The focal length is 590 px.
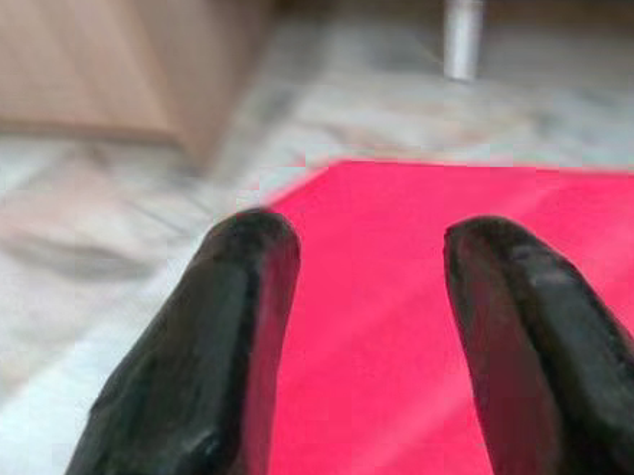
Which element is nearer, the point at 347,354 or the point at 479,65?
the point at 347,354

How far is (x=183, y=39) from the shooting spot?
814 millimetres

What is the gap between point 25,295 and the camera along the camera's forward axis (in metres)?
0.84

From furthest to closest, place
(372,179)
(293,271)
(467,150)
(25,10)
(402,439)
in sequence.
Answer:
(467,150) → (25,10) → (372,179) → (402,439) → (293,271)

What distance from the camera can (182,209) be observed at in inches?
34.90

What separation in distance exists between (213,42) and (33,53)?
0.25 metres

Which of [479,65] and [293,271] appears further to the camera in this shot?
[479,65]

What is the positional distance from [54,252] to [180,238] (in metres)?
0.19

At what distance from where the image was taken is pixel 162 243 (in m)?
0.86

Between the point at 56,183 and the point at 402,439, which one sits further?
the point at 56,183

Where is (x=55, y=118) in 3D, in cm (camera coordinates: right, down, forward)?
(-39.5, -18.0, 89.4)

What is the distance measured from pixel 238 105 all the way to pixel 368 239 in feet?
2.54

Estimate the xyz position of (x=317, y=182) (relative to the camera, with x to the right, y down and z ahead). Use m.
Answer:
(0.000, -0.028, 0.293)

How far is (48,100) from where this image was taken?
2.828 feet

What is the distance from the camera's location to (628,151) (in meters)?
0.84

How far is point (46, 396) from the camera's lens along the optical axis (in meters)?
0.75

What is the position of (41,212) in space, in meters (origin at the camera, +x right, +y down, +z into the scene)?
(-0.428, -0.039, 0.920)

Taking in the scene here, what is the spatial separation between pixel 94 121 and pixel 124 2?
9.35 inches

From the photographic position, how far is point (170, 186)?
3.006ft

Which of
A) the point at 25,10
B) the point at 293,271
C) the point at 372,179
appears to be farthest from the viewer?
the point at 25,10

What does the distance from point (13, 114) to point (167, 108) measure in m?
0.27

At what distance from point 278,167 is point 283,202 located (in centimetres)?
63.2

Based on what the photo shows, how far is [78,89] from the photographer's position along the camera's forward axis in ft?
2.73
